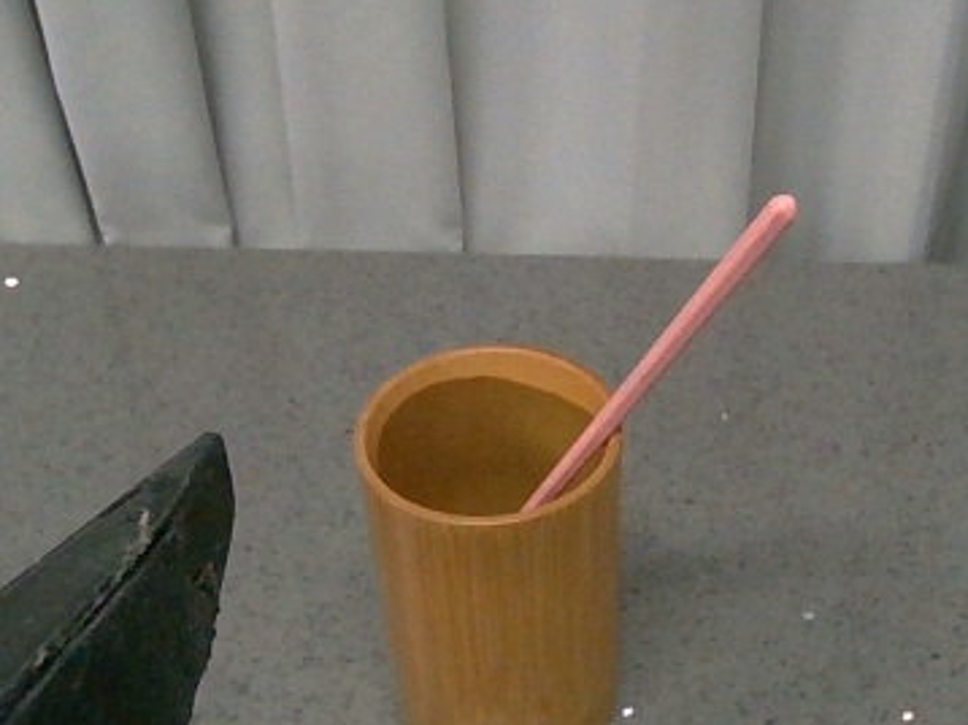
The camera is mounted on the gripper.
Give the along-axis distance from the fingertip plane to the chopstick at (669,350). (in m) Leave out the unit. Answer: 0.167
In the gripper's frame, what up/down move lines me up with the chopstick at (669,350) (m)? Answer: 0.112 down
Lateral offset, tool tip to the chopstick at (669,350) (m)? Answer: 0.021 right
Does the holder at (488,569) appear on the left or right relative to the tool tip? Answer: left
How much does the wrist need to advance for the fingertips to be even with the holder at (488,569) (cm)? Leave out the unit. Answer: 13.6
